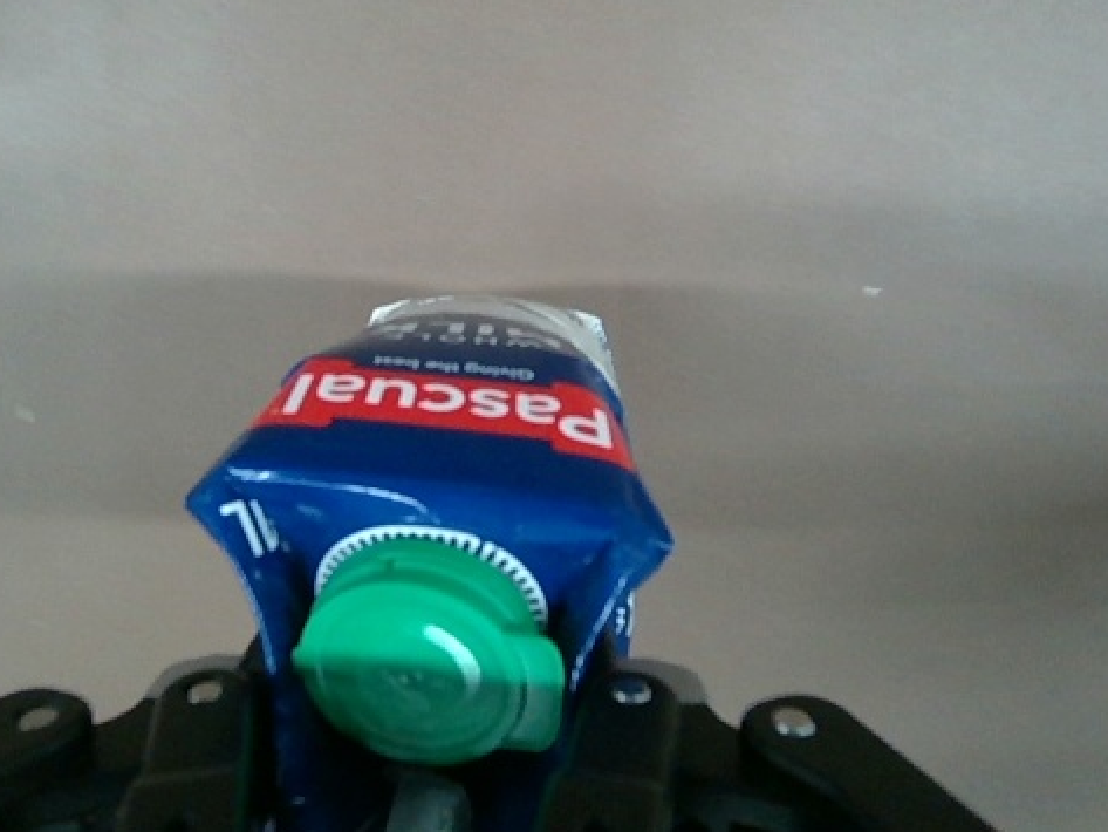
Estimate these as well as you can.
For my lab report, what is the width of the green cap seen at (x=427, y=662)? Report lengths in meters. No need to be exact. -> 0.03 meters
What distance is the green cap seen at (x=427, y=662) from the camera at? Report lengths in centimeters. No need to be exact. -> 11 centimeters
